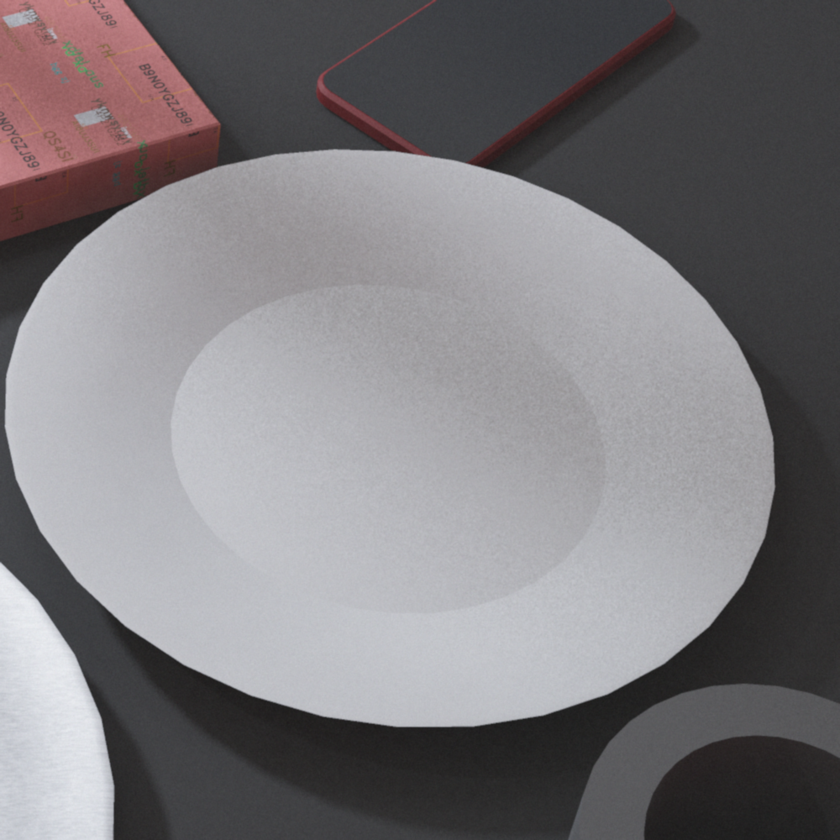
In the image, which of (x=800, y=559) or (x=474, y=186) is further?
(x=474, y=186)

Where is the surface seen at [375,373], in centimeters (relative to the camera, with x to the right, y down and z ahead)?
(-1.5, -1.6, 78.7)

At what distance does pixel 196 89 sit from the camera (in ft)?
2.886

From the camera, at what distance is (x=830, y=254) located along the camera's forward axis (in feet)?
2.835

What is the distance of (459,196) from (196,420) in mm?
139

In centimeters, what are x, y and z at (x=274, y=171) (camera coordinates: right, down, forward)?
(-5.2, -8.8, 82.7)

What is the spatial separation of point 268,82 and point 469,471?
206 millimetres

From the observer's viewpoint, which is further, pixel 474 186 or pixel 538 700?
pixel 474 186

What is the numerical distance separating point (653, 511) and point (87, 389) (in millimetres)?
188

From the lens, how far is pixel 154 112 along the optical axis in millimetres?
828

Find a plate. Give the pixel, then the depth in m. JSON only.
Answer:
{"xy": [390, 438], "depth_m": 0.768}

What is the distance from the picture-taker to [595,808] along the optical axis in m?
0.628

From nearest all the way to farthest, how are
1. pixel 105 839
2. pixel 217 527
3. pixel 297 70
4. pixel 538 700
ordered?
pixel 105 839 → pixel 538 700 → pixel 217 527 → pixel 297 70

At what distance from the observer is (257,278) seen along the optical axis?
0.806 m

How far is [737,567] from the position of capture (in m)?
0.730

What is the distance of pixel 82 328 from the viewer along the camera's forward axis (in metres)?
0.768

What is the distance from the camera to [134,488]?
28.82 inches

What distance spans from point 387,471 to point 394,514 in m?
0.018
